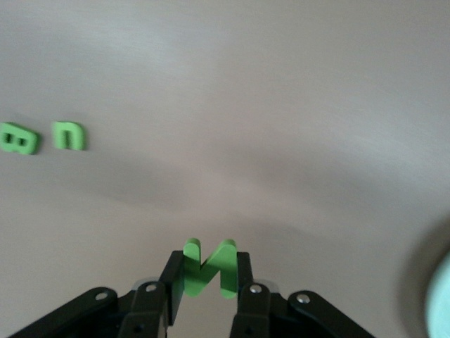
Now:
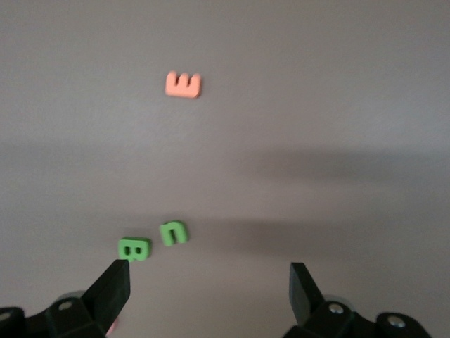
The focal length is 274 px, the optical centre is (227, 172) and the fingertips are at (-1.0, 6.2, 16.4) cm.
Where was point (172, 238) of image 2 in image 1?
[65, 142]
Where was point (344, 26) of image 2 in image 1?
out of view
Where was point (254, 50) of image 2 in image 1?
out of view
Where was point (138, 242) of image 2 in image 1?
[25, 133]
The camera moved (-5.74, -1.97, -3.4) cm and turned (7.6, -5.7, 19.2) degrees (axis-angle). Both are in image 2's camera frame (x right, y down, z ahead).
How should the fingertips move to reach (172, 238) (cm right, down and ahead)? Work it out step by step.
In image 1: (65, 142)
Lens distortion: small
Corrected for the turn = (65, 142) rotated by (-7.6, 5.7, -19.2) degrees = (104, 226)
Parallax in x = 104 - 172 = -68 px
Pixels from centre = 104 - 227 = -123 px
Depth = (focal length * move right - pixels from centre * move ahead) / parallax = (274 * (-5.74) - (-123) * (-3.4)) / (-68) = (-1572.76 - 418.2) / (-68) = -1990.96 / (-68) = 29.3 cm
Right of the camera = (x - centre x) * depth / focal length = (172 - 227) * 29.3 / 274 = -5.9 cm
Down from the camera = (y - centre y) * depth / focal length = (238 - 172) * 29.3 / 274 = 7.1 cm
From the fingertips = (right, down, depth) - fingertips = (-5.9, 7.1, 29.3) - (-1.0, 6.2, 16.4) = (-4.9, 0.9, 12.9) cm
Would closing now pinch that exact spot? no
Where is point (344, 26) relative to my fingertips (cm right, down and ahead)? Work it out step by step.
In image 1: out of view, so can't triangulate
Estimated depth ≈ 25.5 cm
Right of the camera ≈ 11.0 cm
Down from the camera ≈ -13.7 cm
From the fingertips = (right, down, depth) - fingertips = (11.0, -13.7, 25.5) - (-1.0, 6.2, 16.4) = (12.0, -19.9, 9.1) cm
Would closing now pinch that exact spot? no
